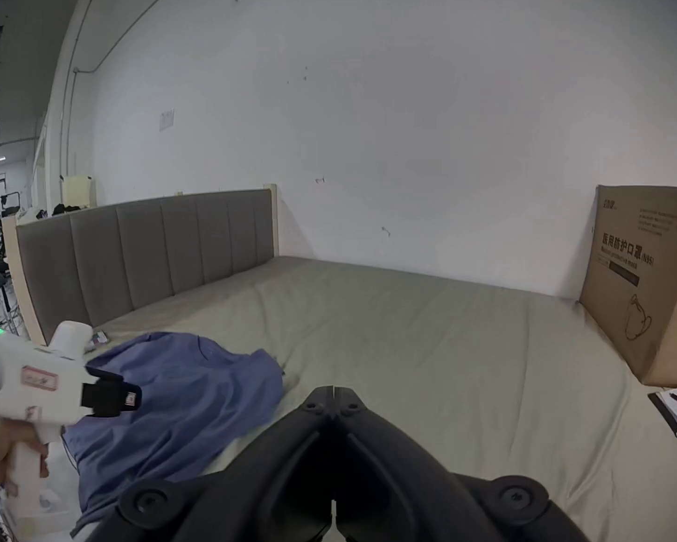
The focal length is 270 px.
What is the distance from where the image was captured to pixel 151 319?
0.650 meters

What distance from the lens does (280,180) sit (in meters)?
1.316

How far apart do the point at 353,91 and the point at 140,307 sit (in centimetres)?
123.2

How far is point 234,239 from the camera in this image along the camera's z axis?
1.095m

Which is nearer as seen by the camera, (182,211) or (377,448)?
(377,448)

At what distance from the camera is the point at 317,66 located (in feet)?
3.482

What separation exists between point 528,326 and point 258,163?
4.692 ft

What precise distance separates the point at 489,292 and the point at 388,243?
18.95 inches

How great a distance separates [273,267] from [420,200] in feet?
2.318

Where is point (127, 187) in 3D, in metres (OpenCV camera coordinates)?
(-2.081, -0.847, 2.007)

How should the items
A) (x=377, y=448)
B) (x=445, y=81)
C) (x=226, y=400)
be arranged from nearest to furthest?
1. (x=377, y=448)
2. (x=226, y=400)
3. (x=445, y=81)

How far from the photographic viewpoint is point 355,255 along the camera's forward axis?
4.114ft

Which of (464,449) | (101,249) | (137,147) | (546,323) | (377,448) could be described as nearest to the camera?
(377,448)

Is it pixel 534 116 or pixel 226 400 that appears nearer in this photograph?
pixel 226 400

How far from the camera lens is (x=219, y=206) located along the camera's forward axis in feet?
3.269

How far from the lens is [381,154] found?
3.539ft

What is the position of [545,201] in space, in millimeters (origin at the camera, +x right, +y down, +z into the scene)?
(831, -283, 838)

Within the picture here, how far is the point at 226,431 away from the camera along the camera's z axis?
32.6 centimetres

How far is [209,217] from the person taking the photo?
95.7cm

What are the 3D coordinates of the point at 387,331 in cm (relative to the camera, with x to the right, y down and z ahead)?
(12.3, 15.0, 64.4)

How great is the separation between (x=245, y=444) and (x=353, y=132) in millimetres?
1195

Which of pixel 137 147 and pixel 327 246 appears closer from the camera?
pixel 327 246

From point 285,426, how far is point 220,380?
16.67 inches
